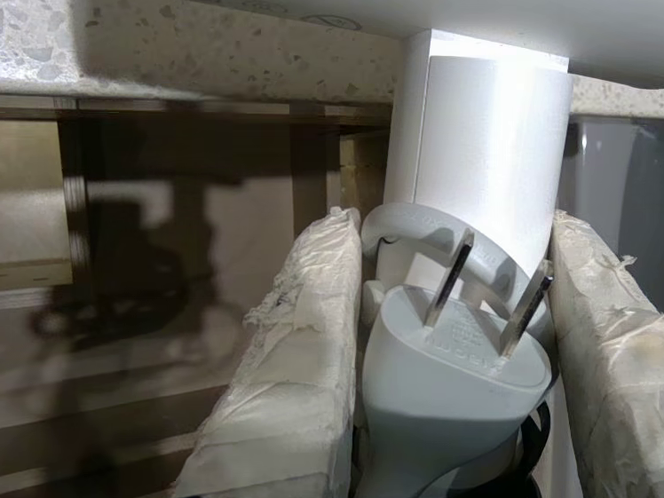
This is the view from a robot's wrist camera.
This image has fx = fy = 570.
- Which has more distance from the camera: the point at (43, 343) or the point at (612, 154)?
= point at (43, 343)
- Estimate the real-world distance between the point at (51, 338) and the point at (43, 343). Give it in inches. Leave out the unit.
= 0.4
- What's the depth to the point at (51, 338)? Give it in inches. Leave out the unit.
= 26.9
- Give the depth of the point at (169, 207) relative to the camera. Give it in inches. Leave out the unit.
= 28.3
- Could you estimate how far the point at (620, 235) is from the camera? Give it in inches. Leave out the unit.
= 22.8
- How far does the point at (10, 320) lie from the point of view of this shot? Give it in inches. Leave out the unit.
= 26.3
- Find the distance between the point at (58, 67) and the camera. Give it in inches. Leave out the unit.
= 6.1
